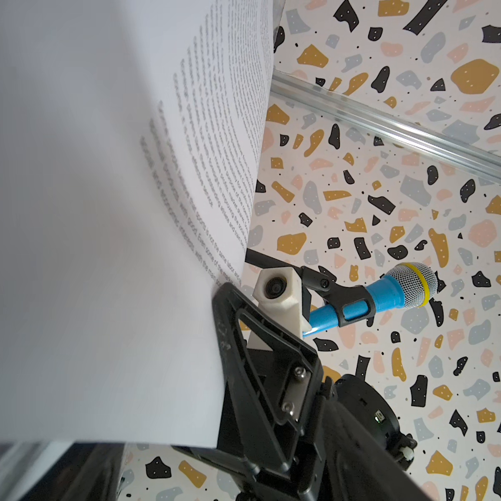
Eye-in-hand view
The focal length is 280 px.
Input: Is the blue toy microphone near (406, 286) left or right of the robot hand?
Output: right
Input: Determine the axial distance between the fingertips and the blue toy microphone near (406, 286). [centimeters]
Output: about 21.0cm
